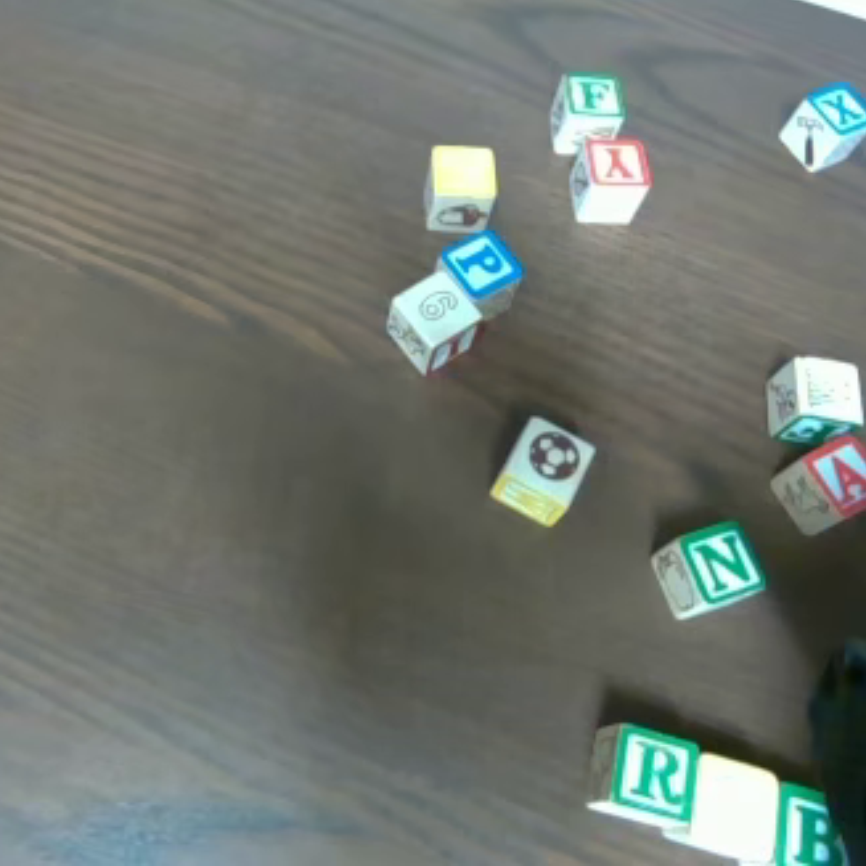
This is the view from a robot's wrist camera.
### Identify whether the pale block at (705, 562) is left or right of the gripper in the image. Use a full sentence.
To reach the pale block at (705, 562), the hand has to go right.

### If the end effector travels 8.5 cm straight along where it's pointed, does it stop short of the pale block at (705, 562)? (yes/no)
Yes.

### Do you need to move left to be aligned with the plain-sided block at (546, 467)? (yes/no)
No.

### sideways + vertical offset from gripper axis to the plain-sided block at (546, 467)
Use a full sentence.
The sideways and vertical offset from the gripper's axis to the plain-sided block at (546, 467) is 6.7 cm right and 11.2 cm down.

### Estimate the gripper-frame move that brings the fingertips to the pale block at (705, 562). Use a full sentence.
In the end effector's own frame, reaching the pale block at (705, 562) takes a move of 12.8 cm right, 14.1 cm down and 20.7 cm forward.

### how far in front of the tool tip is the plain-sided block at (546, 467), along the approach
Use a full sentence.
The approach-axis offset between the TCP and the plain-sided block at (546, 467) is 23.4 cm.

